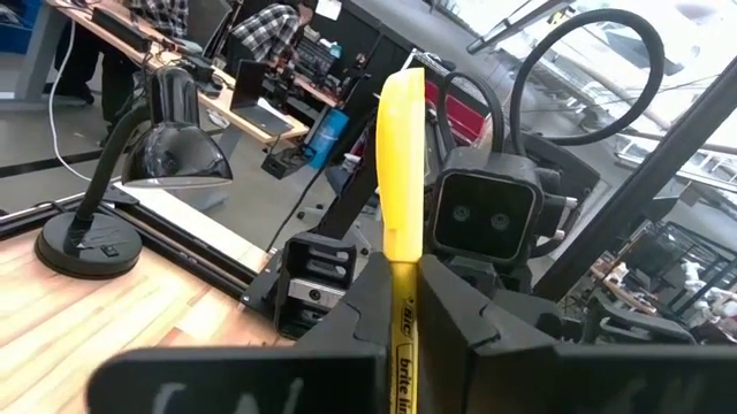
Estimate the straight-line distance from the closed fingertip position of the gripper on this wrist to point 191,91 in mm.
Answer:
473

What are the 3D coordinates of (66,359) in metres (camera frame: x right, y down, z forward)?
(-0.347, 0.169, 0.419)

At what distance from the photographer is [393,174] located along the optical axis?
10.1 centimetres

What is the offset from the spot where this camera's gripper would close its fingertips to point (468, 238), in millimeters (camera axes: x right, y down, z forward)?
(39, -5, 82)

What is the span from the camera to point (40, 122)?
87.02 inches

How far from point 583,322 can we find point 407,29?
4.815 meters

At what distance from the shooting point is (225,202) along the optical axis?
263.3 cm

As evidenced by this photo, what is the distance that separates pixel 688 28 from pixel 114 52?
14.226 ft

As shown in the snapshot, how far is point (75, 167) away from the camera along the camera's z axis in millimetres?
2038

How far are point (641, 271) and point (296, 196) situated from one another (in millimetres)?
4221

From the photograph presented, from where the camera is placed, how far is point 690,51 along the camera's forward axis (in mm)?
3301

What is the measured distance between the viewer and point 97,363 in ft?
1.418

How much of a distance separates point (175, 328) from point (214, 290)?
4.42 inches

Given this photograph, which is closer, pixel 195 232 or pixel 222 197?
pixel 195 232

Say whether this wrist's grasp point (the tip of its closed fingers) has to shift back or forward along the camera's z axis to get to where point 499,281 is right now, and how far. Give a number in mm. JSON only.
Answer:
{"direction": "forward", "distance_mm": 77}

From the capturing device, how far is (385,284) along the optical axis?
8.4cm

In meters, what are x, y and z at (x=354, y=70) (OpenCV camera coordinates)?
(-0.196, -1.572, 4.181)

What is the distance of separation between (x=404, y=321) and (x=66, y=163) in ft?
8.443

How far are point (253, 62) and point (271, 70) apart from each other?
39.7 centimetres

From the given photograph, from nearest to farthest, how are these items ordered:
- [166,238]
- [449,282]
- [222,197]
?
[449,282]
[166,238]
[222,197]

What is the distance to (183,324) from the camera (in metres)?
0.546

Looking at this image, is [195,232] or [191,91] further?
[195,232]

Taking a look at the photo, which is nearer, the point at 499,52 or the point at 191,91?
the point at 191,91

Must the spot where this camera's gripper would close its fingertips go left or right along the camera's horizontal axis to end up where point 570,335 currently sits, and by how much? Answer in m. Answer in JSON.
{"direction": "right", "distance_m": 0.082}

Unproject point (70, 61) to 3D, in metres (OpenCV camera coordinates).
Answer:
(-1.873, -0.929, 2.296)

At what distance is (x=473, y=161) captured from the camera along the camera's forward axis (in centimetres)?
19.4

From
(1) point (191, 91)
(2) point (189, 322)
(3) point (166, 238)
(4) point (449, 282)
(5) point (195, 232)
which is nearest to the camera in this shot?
(4) point (449, 282)
